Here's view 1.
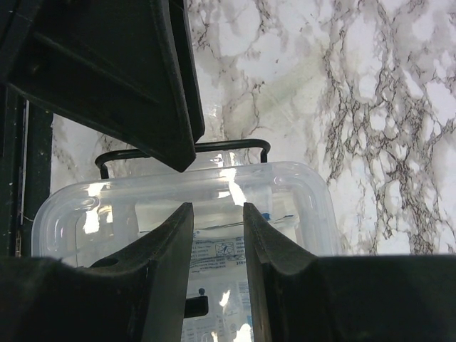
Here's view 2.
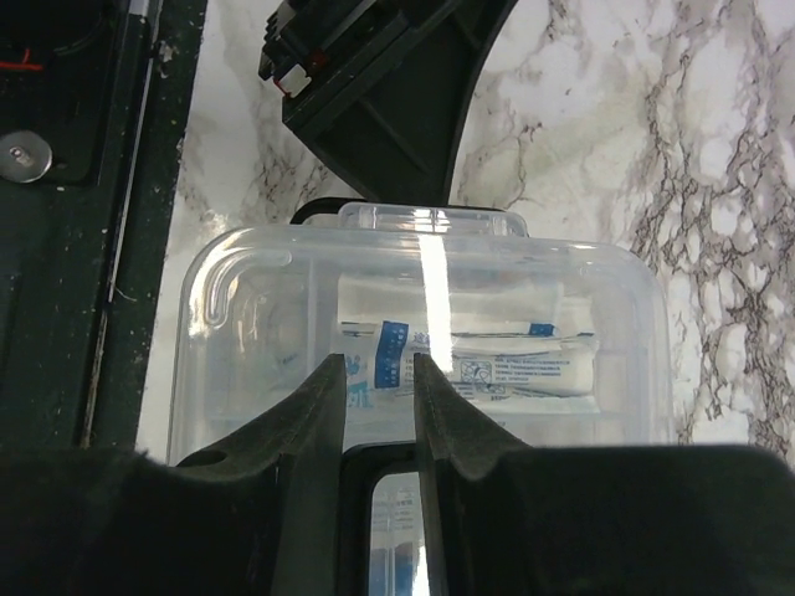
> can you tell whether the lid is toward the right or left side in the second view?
right
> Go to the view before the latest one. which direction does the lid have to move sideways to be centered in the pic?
right
